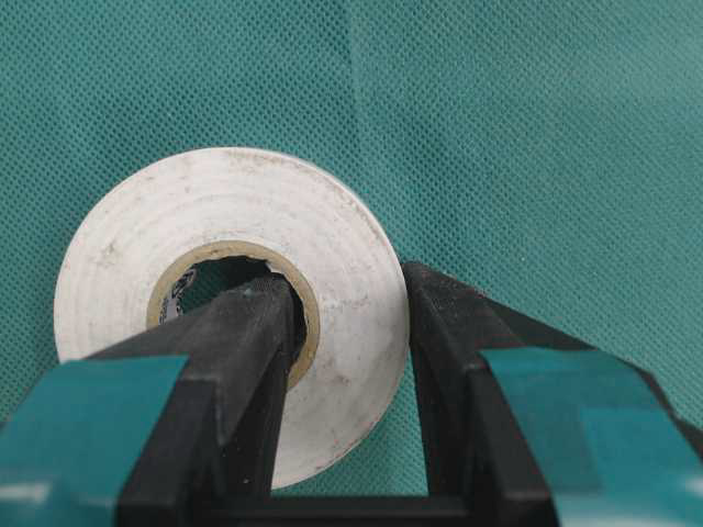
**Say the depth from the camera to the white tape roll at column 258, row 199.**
about 13 centimetres

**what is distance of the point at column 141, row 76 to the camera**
about 15 centimetres

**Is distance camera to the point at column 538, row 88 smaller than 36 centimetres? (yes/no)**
yes

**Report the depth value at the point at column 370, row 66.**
about 15 centimetres

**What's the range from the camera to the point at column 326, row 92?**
about 15 centimetres

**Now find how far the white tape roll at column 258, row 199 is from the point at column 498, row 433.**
about 7 centimetres

